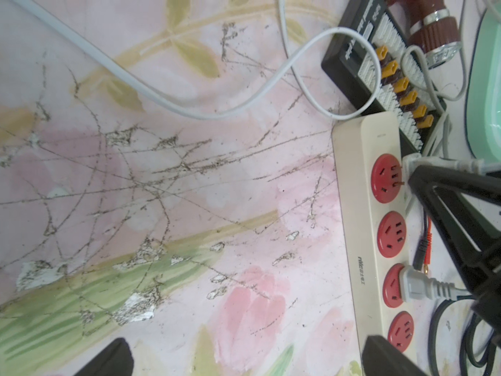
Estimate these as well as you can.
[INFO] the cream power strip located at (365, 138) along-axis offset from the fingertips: 4.9 in.
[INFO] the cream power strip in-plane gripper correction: Right: 3.5 in, then up: 2.0 in.
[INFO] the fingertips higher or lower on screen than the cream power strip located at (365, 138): Lower.
